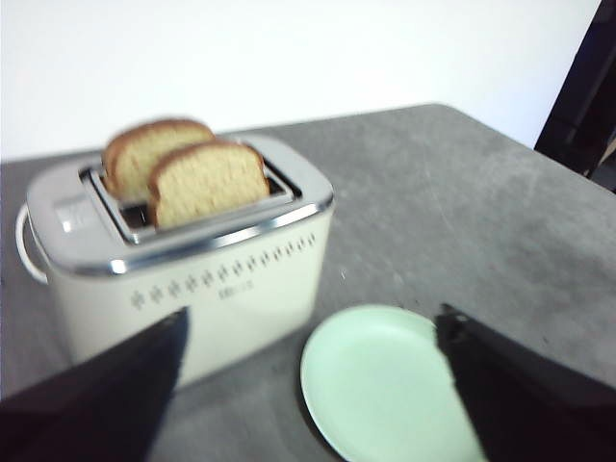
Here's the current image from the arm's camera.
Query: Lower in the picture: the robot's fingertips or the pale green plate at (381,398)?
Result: The pale green plate at (381,398) is lower in the picture.
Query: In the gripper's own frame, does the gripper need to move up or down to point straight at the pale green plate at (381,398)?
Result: For pointing at the pale green plate at (381,398), the required vertical shift in the gripper frame is down.
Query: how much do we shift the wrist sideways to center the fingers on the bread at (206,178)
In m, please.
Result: The side-to-side move that centers the gripper on the bread at (206,178) is 0.088 metres left.
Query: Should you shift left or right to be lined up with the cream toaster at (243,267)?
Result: Aligning the TCP with the cream toaster at (243,267) requires a shift to the left.
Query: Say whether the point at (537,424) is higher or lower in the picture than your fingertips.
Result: In the picture, the point at (537,424) appears lower than the fingertips.
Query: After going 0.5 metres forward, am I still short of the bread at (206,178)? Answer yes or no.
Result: No.
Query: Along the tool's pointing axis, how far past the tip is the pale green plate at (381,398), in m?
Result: The fingertips would come level with the pale green plate at (381,398) after a forward move of 0.244 metres.
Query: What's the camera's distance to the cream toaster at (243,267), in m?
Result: Relative to the camera, the cream toaster at (243,267) sits at a depth of 0.365 metres.
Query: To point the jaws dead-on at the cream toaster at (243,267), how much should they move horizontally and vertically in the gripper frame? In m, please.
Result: The sideways and vertical offset from the gripper's axis to the cream toaster at (243,267) is 0.060 metres left and 0.084 metres down.
